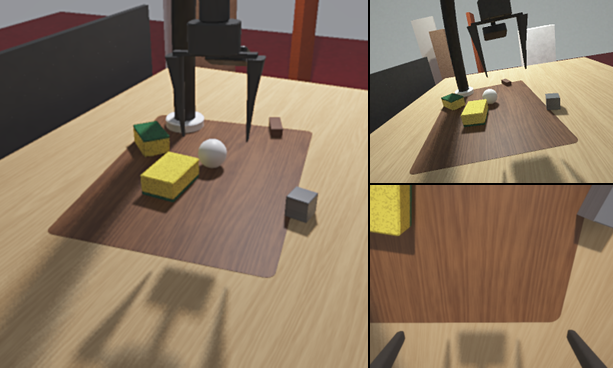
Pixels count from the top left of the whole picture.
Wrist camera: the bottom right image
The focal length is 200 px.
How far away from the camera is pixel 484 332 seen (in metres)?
0.314

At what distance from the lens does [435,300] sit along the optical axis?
0.280 metres

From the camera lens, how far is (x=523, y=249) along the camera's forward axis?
0.253 metres

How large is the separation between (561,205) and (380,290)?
254 mm

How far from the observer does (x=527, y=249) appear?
254 millimetres

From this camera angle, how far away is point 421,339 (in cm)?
31.3

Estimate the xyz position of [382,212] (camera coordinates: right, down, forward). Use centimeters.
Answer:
(-10.3, -6.0, 18.3)

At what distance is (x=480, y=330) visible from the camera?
12.26 inches

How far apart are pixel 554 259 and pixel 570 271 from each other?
0.098 ft

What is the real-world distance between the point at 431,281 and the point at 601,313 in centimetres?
25.5

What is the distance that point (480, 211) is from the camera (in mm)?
229

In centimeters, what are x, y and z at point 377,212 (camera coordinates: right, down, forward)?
(-10.7, -6.0, 18.3)

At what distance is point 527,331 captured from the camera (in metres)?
0.317

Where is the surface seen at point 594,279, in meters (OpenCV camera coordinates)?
(0.140, 0.005, 0.281)

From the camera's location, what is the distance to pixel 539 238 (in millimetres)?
248
